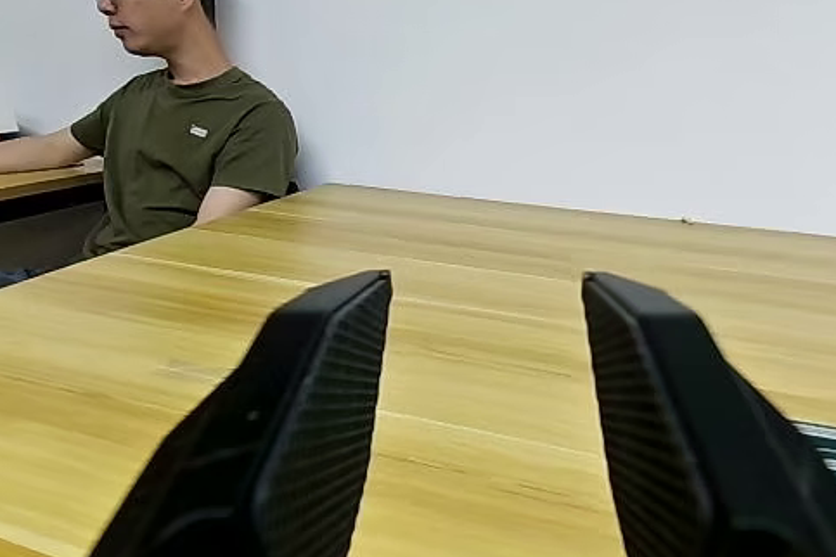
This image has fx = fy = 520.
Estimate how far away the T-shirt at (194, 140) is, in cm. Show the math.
Physical span ~ 32.9 cm
Edge pixels: (105, 170), (286, 111)
Span in pixels = sqrt((286 - 105)**2 + (170 - 111)**2) = 190 px
Distance = focal length * physical span / span in pixels = 520 * 32.9 / 190 = 90.0 cm
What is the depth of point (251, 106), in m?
0.911
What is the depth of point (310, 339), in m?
0.068
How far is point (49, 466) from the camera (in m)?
0.292
